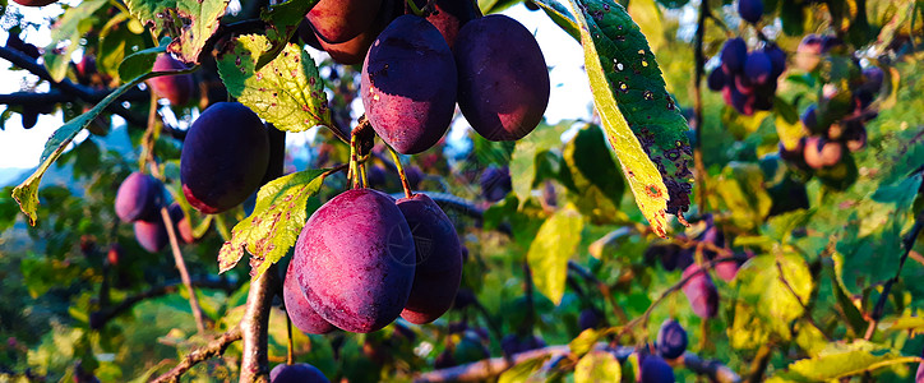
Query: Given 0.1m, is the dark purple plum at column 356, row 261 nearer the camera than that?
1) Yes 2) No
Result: 2) No
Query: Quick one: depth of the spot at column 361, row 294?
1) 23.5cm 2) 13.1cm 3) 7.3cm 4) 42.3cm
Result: 1) 23.5cm
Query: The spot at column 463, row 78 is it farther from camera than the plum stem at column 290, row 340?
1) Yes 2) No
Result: 2) No
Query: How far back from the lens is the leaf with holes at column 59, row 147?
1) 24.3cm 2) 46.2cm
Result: 1) 24.3cm
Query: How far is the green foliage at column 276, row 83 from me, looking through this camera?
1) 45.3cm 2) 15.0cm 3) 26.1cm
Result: 3) 26.1cm
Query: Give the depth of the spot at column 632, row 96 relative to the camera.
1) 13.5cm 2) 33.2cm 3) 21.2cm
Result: 3) 21.2cm
